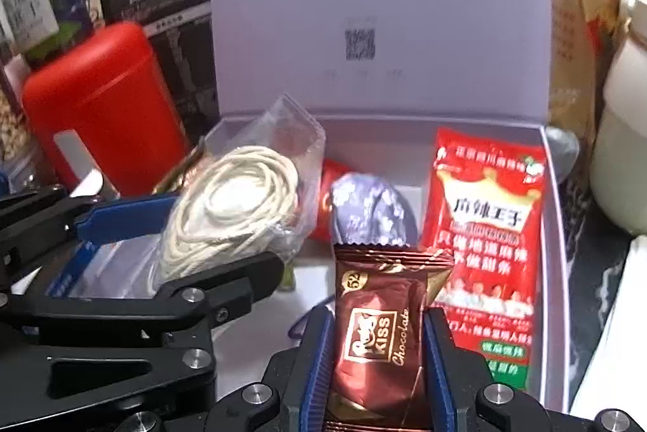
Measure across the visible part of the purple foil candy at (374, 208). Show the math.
Physical size: about 4.2 cm
Edge pixels: (330, 207), (412, 210)
Size in pixels = sqrt((412 - 330)^2 + (210 - 207)^2) = 82 px
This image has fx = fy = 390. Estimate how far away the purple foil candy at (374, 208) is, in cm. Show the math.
Depth = focal length * physical size / size in pixels = 390 * 4.2 / 82 = 20.0 cm
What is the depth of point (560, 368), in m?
0.12
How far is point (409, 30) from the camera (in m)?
0.21
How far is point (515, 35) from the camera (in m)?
0.19
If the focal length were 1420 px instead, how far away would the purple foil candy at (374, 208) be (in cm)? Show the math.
Depth = focal length * physical size / size in pixels = 1420 * 4.2 / 82 = 72.7 cm
